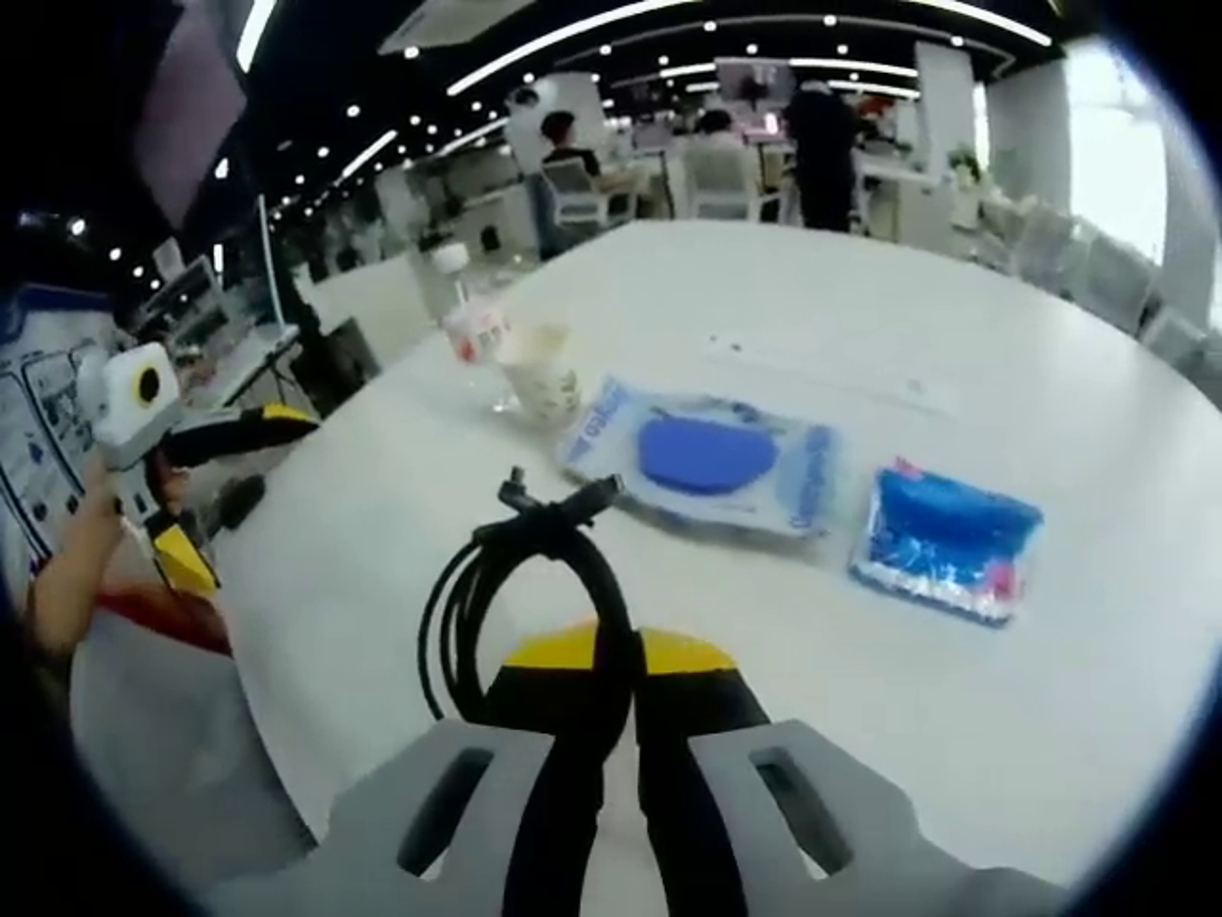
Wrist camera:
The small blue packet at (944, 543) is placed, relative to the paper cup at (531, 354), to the right in this shot.
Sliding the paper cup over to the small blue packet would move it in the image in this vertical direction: down.
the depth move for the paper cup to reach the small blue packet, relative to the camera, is closer
